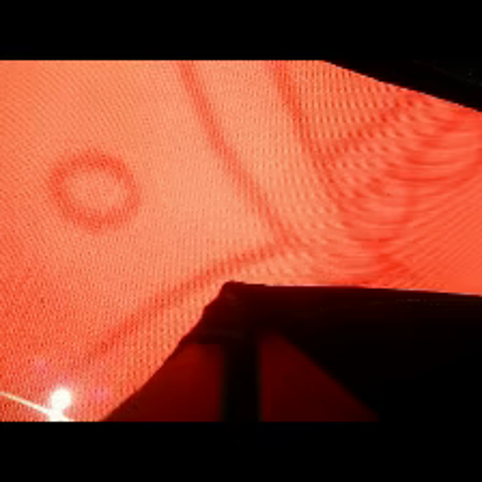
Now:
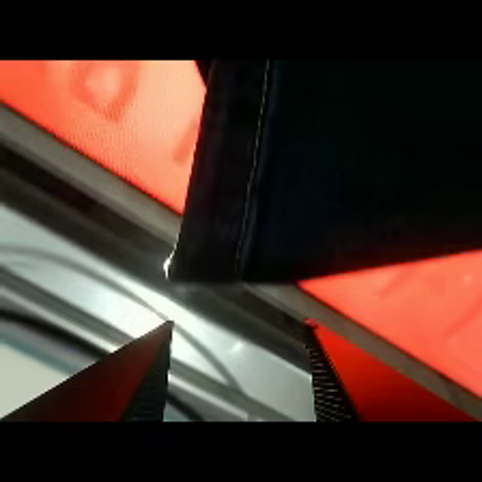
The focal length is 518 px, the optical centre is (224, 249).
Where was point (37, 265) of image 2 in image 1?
out of view
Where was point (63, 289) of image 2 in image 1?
out of view
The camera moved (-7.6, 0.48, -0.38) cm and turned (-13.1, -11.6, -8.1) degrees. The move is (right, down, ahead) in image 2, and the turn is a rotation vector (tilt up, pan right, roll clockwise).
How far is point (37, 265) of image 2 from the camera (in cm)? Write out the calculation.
Match in image 1: out of view, so can't triangulate
Estimated depth ≈ 23.0 cm
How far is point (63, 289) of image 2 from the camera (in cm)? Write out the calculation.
Match in image 1: out of view, so can't triangulate
Estimated depth ≈ 23.5 cm
